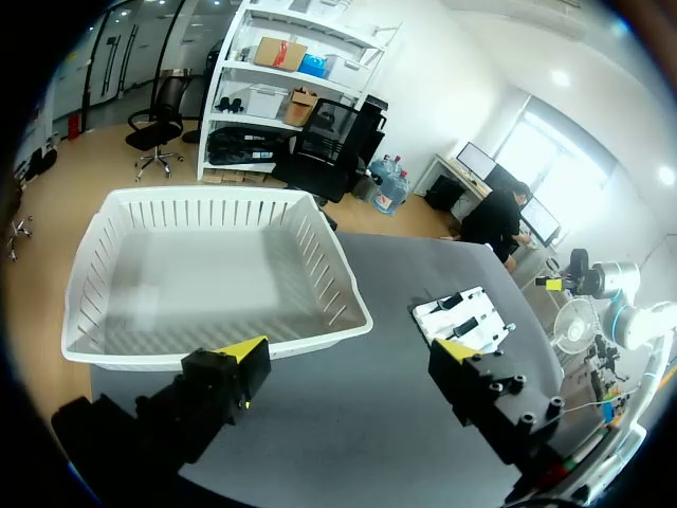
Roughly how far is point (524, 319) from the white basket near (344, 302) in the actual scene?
2.3 ft.
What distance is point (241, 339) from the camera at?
0.7 ft.
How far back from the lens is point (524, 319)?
1.8 ft.
